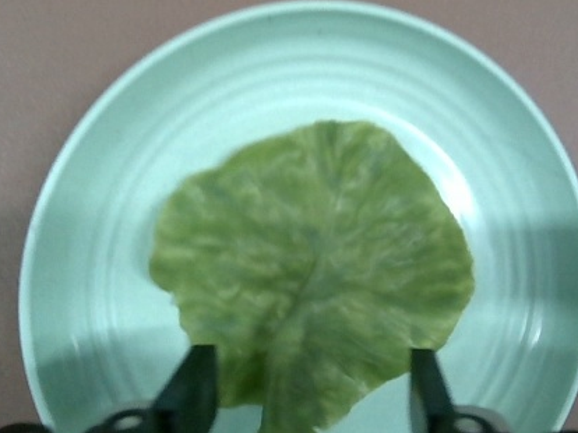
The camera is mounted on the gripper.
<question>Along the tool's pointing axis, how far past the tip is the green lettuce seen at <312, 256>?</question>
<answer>26 millimeters.</answer>
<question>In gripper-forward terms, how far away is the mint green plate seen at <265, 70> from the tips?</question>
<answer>39 millimeters.</answer>
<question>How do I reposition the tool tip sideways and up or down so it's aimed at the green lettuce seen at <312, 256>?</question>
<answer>Left: 2 millimeters, up: 36 millimeters.</answer>
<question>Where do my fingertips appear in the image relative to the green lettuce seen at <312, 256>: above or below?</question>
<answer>Below.</answer>
